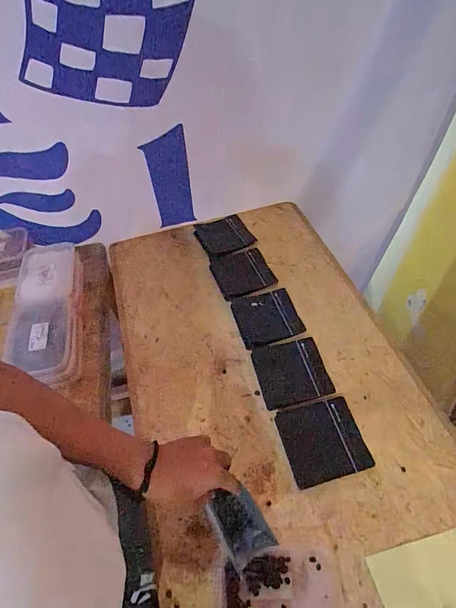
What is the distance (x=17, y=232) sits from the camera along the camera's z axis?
2.870 feet

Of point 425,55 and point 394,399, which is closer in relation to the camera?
point 394,399

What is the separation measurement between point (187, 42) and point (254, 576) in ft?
2.98

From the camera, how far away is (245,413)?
2.230 feet

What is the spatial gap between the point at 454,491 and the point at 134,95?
92.3 centimetres

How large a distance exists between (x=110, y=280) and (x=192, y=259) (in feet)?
0.74

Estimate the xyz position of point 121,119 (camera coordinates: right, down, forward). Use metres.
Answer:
(-0.216, -0.373, 0.691)

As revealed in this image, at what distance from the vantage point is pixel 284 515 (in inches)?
22.73

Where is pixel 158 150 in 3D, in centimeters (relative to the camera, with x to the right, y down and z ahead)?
(-16.0, -35.1, 78.3)

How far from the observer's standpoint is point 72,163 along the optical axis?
0.80 meters

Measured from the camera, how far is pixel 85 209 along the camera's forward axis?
897mm

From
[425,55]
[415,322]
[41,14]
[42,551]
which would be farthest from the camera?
[415,322]

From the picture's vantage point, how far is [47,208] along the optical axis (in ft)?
2.76

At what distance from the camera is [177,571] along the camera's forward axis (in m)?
0.53

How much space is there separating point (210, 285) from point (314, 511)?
21.28 inches

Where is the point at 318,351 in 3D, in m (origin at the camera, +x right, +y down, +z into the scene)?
(0.199, 0.106, 0.755)

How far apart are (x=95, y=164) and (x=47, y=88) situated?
212mm

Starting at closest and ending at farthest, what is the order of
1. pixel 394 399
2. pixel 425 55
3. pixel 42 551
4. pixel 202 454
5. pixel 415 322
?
1. pixel 42 551
2. pixel 202 454
3. pixel 394 399
4. pixel 425 55
5. pixel 415 322

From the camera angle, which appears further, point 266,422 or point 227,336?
point 227,336

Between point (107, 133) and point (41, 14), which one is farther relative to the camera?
point (107, 133)

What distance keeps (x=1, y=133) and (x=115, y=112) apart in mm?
224

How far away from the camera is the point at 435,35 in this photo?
2.358ft

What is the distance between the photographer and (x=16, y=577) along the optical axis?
23.5cm
